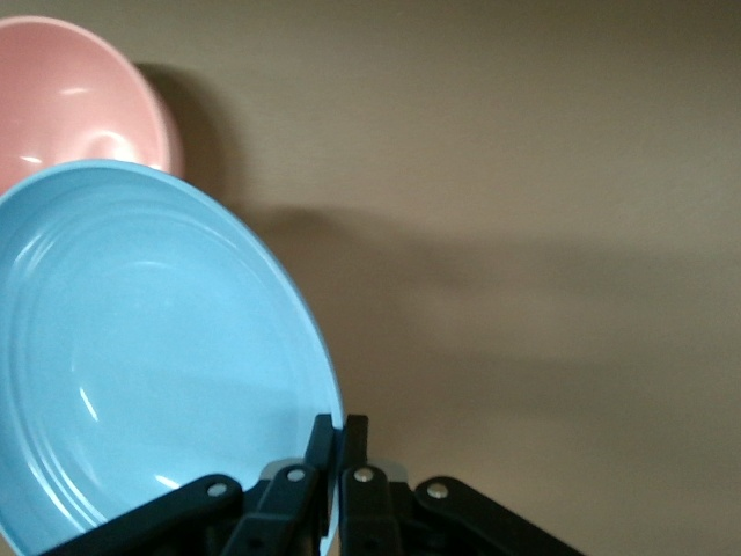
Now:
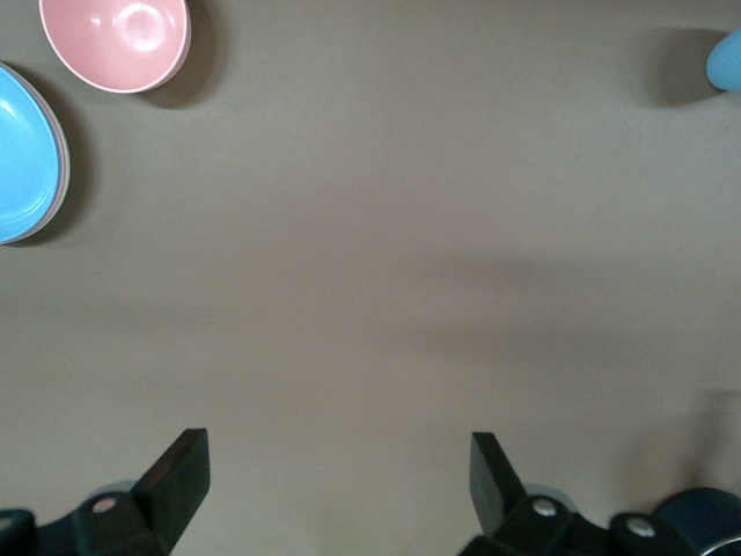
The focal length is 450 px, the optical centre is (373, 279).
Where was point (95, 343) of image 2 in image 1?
out of view
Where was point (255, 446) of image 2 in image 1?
out of view
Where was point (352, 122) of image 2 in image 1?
[451, 309]
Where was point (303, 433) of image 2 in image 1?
out of view
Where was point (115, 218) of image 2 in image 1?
hidden
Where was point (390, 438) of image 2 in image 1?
out of view
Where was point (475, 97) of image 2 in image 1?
[667, 273]
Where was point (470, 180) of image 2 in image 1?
[649, 404]
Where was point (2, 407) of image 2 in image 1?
out of view
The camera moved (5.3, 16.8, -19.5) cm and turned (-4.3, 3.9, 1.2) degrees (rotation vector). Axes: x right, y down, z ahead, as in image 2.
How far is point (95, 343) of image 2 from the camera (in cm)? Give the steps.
Same point in image 1: out of view, so can't triangulate
Depth by eye ≈ 55.2 cm
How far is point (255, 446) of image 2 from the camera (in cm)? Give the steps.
Same point in image 1: out of view, so can't triangulate
Depth by eye ≈ 58.9 cm
